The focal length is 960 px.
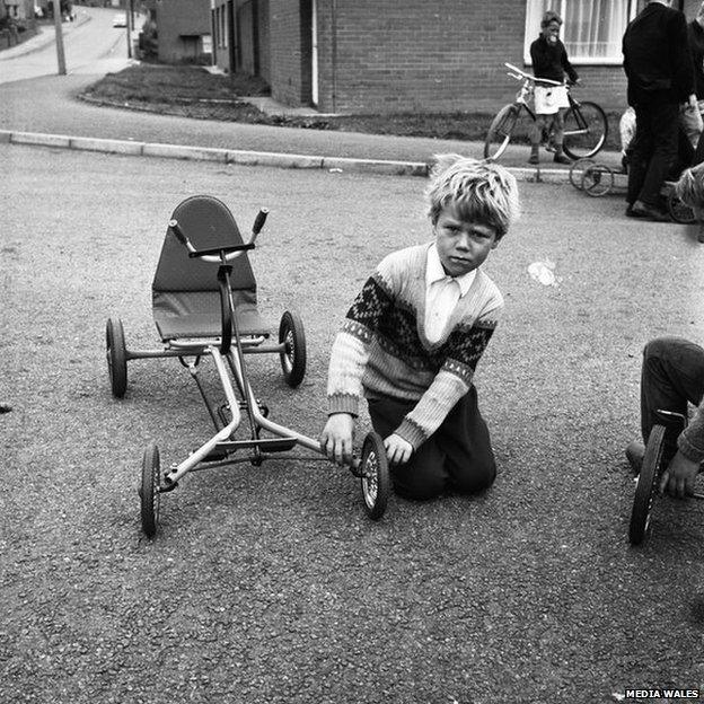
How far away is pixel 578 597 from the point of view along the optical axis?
119 inches

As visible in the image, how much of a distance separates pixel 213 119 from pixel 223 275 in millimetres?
12715

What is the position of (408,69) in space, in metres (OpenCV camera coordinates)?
(0.96, -4.74, 16.09)

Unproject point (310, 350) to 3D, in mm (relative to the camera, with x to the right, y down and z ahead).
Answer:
(-227, -9, 5289)

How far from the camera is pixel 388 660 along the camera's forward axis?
270 centimetres

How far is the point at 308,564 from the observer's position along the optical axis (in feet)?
10.4

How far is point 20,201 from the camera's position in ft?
29.1

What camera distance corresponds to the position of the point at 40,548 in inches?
126

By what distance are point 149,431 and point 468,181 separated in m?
1.78

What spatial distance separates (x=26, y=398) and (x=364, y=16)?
41.4ft

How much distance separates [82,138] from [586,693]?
11342 millimetres

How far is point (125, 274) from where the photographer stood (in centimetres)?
665

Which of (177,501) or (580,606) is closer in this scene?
(580,606)

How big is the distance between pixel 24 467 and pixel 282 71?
16.4 metres

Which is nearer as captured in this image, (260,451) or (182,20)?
(260,451)

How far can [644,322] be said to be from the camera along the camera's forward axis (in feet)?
19.4

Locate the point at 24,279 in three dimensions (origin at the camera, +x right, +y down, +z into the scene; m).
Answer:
(-2.20, -0.49, 6.42)

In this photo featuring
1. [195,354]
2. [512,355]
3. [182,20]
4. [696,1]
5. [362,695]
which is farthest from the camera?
[182,20]

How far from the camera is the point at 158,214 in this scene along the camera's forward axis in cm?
848

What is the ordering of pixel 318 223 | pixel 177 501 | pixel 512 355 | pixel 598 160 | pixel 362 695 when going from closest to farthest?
pixel 362 695 < pixel 177 501 < pixel 512 355 < pixel 318 223 < pixel 598 160

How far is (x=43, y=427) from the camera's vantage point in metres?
4.19

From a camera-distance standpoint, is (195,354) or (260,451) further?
(195,354)

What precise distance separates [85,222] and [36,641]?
586 centimetres
